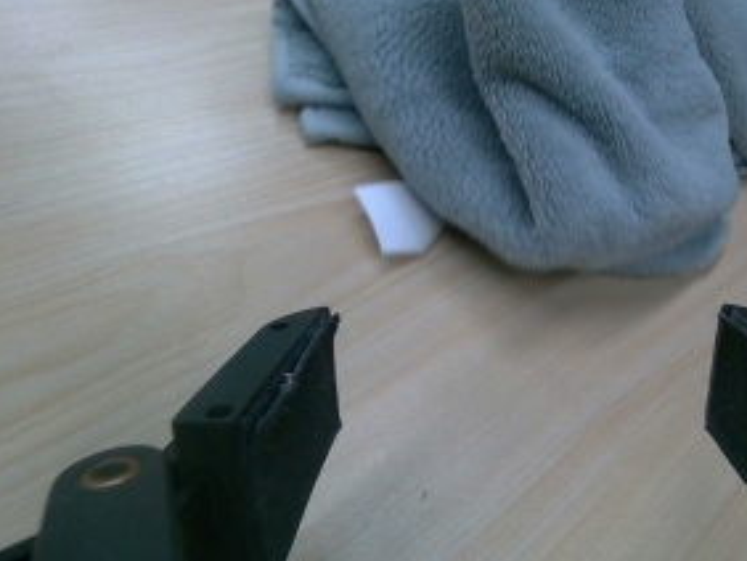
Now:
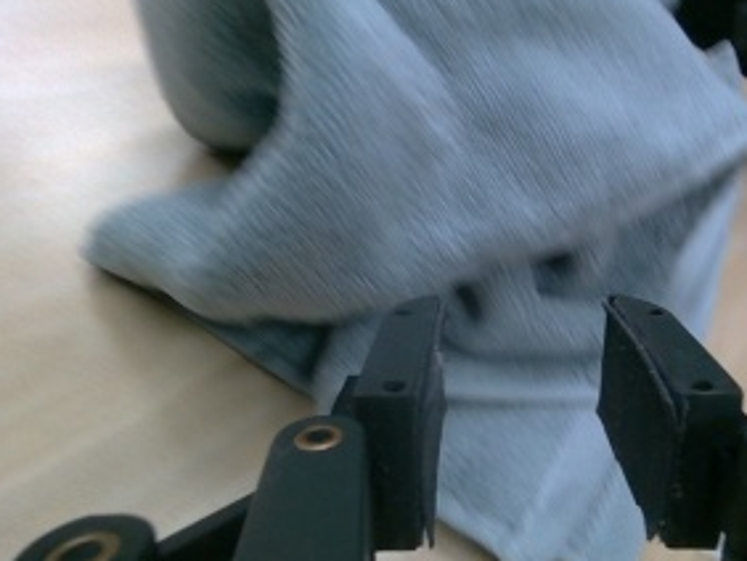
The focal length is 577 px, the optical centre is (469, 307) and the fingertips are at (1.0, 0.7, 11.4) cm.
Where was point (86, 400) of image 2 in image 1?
[167, 355]
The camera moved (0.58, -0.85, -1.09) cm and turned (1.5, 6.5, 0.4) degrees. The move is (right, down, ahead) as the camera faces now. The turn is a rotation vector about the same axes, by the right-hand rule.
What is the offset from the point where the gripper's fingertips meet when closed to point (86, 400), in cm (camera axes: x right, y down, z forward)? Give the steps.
Match in image 1: (167, 355)
Lens distortion: small, but there's too little parallax to triangulate reliably
Depth by eye ≈ 15.3 cm
Right of the camera = (x - centre x) * depth / focal length = (86 - 469) * 15.3 / 577 = -10.2 cm
Down from the camera = (y - centre y) * depth / focal length = (400 - 307) * 15.3 / 577 = 2.5 cm
From the fingertips = (right, down, depth) - fingertips = (-10.2, 2.5, 15.3) - (1.0, 0.7, 11.4) = (-11.2, 1.8, 3.9) cm
Between the fingers? no
